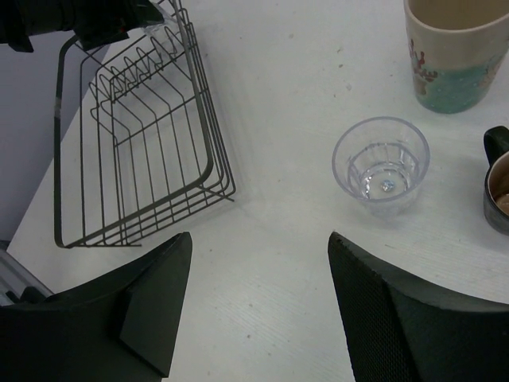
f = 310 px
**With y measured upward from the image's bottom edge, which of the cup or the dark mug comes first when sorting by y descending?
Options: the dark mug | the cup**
the cup

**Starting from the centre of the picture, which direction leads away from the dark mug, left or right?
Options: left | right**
left

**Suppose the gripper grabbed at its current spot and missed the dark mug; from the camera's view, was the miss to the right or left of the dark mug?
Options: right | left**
left

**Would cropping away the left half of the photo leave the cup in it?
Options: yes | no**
yes

